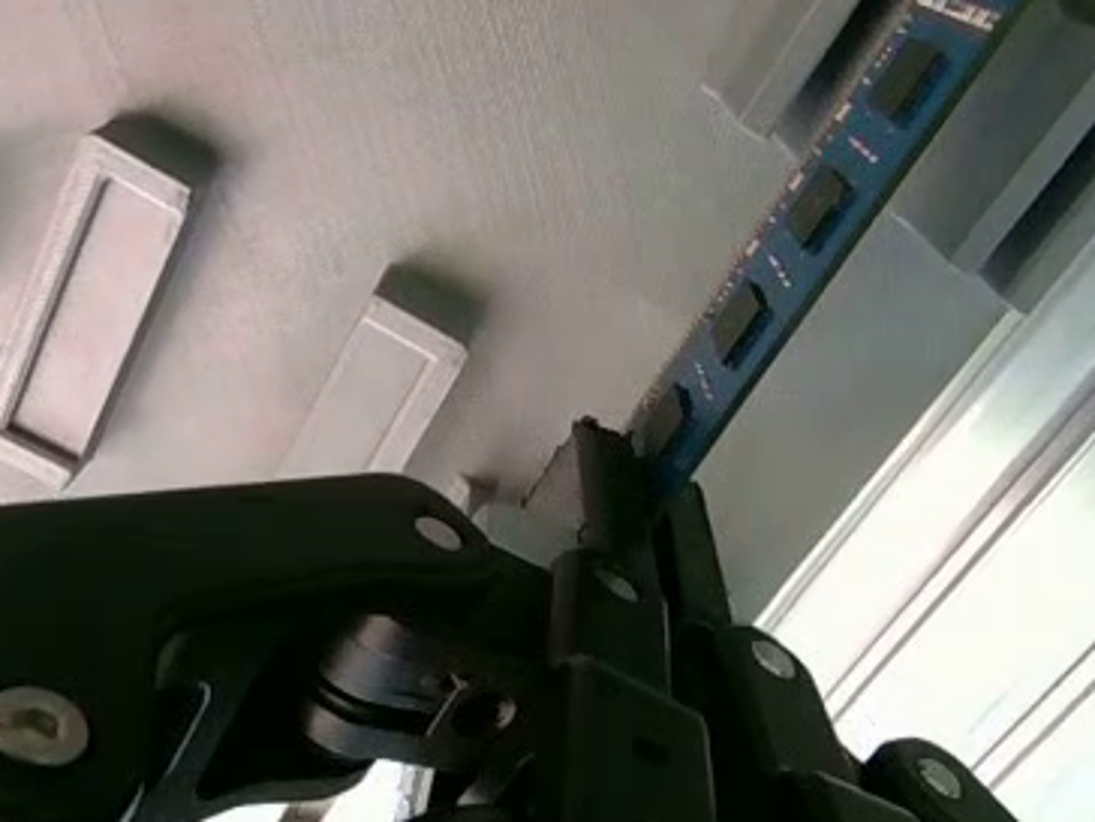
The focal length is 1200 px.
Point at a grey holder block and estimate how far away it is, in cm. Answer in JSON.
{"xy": [130, 188], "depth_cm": 17.7}
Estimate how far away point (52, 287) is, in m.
0.184
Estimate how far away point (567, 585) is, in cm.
12.3
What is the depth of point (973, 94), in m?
0.178
